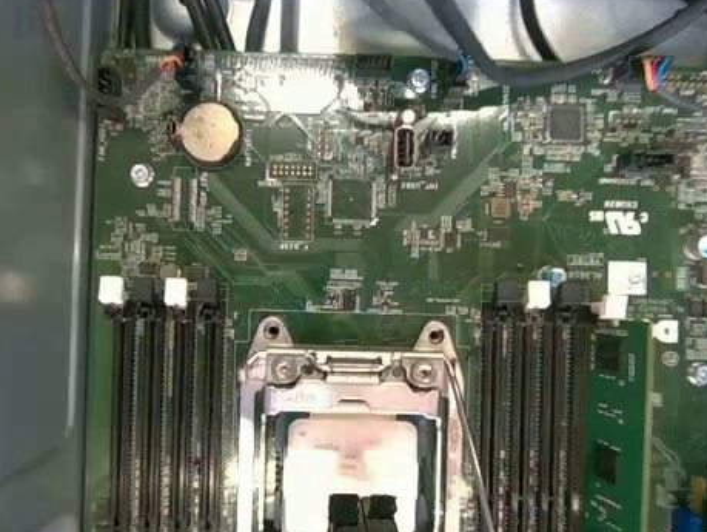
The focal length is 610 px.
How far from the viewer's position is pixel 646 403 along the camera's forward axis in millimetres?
178

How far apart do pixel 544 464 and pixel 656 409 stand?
4.4 centimetres

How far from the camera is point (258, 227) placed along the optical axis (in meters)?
0.209

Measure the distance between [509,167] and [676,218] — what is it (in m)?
0.061

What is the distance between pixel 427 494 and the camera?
7.98 inches

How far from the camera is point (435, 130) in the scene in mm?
210

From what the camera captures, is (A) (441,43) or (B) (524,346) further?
(A) (441,43)

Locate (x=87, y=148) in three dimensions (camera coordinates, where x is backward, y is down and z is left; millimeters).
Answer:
(-203, -39, 90)

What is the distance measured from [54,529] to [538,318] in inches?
6.69

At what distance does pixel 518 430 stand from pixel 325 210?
0.325 feet

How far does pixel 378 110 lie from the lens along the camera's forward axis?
21.3cm

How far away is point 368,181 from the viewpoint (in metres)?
0.212

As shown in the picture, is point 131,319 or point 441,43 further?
point 441,43

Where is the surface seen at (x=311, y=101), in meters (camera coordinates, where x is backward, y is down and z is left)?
(-0.212, -0.057, 0.014)

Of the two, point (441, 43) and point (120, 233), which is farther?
point (441, 43)

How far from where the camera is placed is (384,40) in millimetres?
228

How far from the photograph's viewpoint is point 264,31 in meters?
0.227
